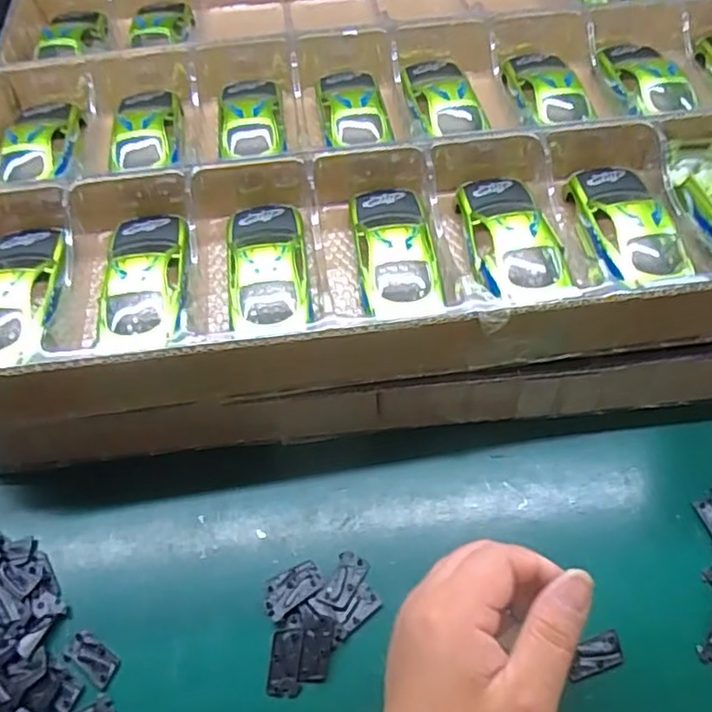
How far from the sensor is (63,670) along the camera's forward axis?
1.192 ft

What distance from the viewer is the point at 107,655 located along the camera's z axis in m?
0.369

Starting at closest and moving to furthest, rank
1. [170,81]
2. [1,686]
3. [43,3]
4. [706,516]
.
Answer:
[1,686]
[706,516]
[170,81]
[43,3]

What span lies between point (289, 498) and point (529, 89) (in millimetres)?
360

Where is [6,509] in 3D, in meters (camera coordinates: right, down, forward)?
(-0.228, 0.100, 0.422)

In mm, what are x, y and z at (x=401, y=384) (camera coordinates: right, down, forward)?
(28, 17, 398)

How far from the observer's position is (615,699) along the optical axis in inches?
13.86

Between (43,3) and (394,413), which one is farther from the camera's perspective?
(43,3)

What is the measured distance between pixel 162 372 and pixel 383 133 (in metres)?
0.249

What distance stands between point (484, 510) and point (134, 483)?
0.748 ft

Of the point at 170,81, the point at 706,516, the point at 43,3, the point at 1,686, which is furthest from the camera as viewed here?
the point at 43,3

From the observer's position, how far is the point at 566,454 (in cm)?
42.7

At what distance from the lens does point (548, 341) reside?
393mm

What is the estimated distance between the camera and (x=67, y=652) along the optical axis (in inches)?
14.52

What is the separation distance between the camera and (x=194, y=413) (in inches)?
15.64

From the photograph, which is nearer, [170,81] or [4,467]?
[4,467]

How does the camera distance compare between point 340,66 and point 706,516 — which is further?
point 340,66

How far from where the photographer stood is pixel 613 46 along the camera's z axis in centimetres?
54.8

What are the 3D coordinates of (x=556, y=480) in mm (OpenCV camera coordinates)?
(129, 80, 415)

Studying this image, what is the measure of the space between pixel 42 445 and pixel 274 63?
1.137ft

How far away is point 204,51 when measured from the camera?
0.514 m

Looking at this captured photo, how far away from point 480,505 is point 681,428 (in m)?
0.149

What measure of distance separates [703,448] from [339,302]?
0.258 metres
